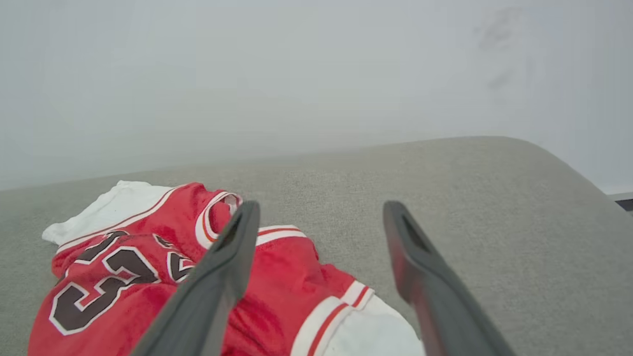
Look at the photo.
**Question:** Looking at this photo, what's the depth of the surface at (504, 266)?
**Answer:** Approximately 10.1 in.

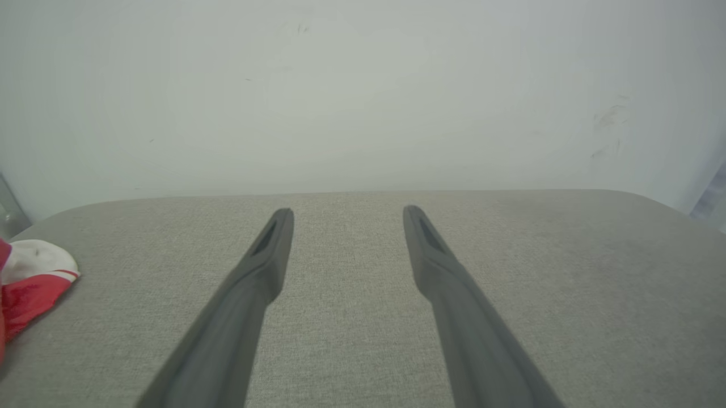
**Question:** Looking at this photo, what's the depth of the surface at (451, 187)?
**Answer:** Approximately 27.2 in.

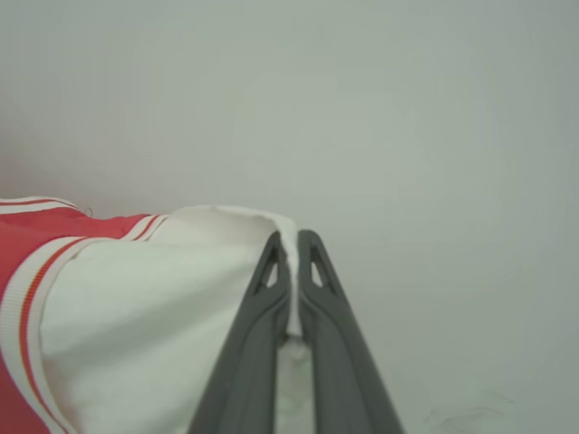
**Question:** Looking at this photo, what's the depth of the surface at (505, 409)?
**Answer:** Approximately 14.0 in.

